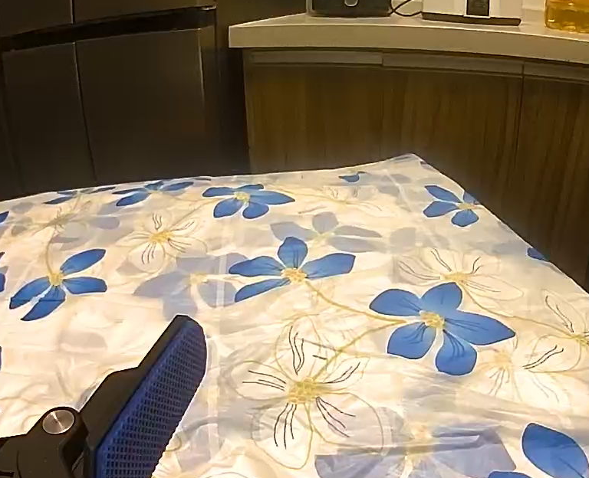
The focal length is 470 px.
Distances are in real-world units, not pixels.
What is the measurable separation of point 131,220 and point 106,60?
674 millimetres

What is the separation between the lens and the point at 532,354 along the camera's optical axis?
0.286 metres

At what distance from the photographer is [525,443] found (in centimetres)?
22.9

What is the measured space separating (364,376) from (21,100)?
1.258 m

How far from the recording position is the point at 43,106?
3.635ft

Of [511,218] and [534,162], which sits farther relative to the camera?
[511,218]

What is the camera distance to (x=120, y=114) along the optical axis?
1.032 m

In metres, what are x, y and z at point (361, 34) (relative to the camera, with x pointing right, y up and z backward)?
(0.126, 0.416, -0.899)

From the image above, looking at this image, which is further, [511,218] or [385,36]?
[511,218]

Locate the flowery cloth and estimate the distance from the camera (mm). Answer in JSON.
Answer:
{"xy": [265, 303], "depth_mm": 357}

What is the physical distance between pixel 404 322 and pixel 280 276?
0.109 metres

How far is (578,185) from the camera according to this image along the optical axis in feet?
2.975

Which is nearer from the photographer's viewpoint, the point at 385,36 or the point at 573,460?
the point at 573,460

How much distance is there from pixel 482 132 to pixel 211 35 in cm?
61.5

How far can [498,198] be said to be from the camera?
3.227 ft

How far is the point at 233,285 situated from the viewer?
0.381 meters

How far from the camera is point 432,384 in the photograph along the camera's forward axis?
0.278 meters

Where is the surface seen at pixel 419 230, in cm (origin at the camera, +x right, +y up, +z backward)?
(12.4, 0.8, -46.2)
